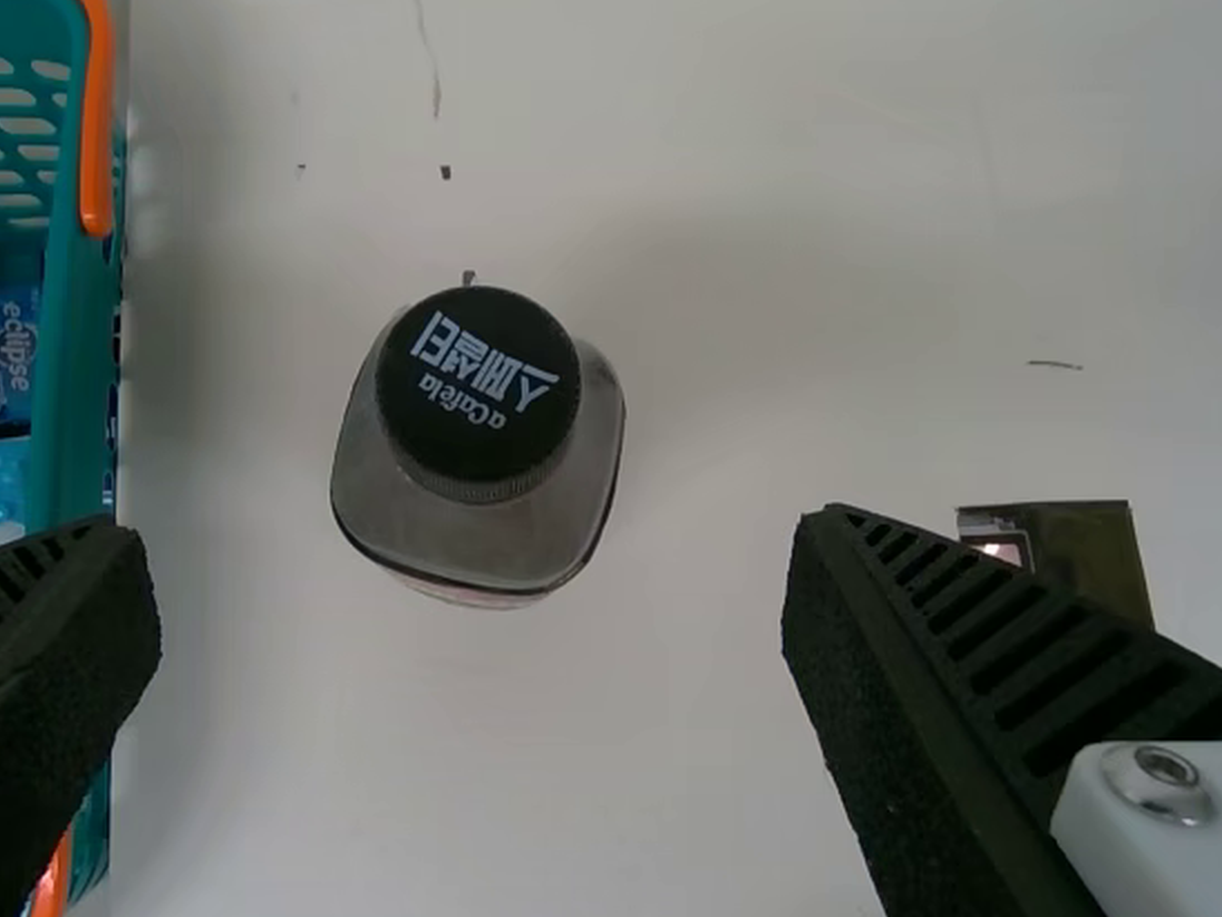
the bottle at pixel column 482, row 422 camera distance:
15.4 centimeters
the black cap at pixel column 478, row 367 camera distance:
15.7 centimeters
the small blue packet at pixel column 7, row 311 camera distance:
45.6 centimeters
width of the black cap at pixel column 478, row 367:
3.6 centimeters
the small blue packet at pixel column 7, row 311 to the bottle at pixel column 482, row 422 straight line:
41.0 centimeters
